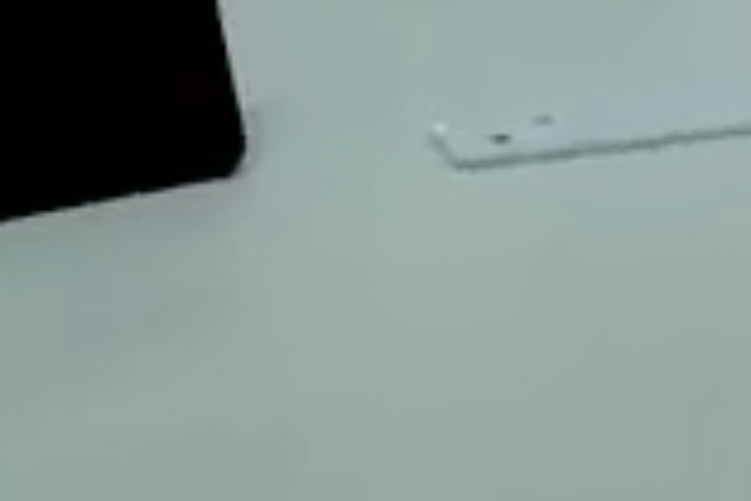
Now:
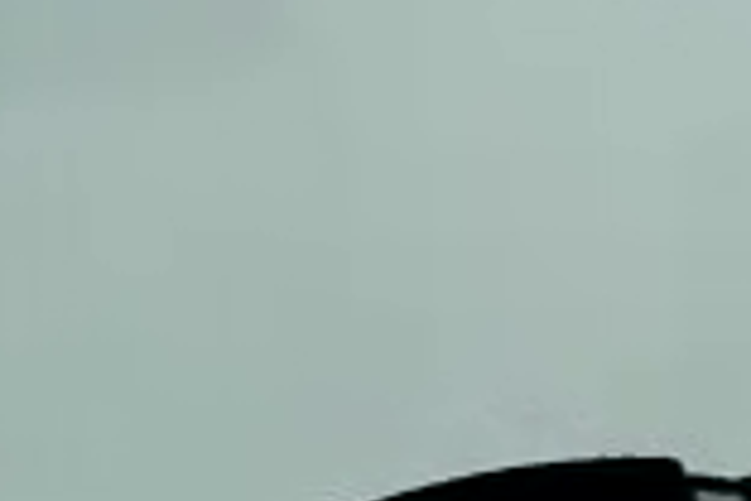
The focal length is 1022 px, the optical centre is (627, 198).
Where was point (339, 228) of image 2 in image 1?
[438, 457]
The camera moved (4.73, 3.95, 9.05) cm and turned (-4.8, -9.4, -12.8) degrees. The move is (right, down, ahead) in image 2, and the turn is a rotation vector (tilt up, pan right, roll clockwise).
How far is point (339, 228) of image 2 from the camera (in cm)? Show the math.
In image 1: (438, 457)
Lens distortion: too large to triangulate
Estimated depth ≈ 23.9 cm
